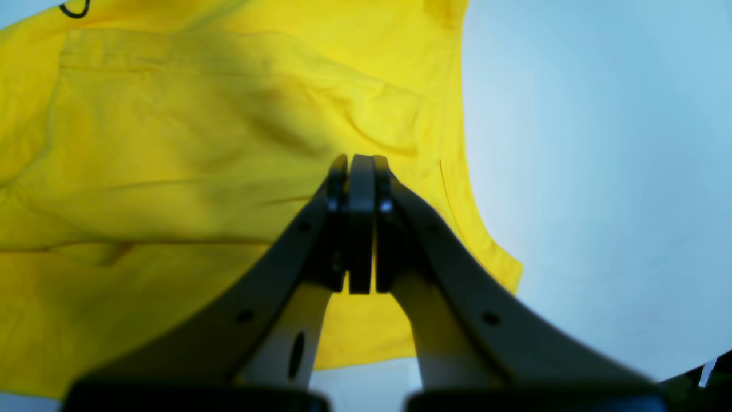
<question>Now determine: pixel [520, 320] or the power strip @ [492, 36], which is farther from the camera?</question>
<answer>No power strip in this image.</answer>
<question>Is the camera closer to the cloth @ [171, 142] than to pixel [270, 304]? Write 1 for yes and 0 for no.</question>
<answer>0</answer>
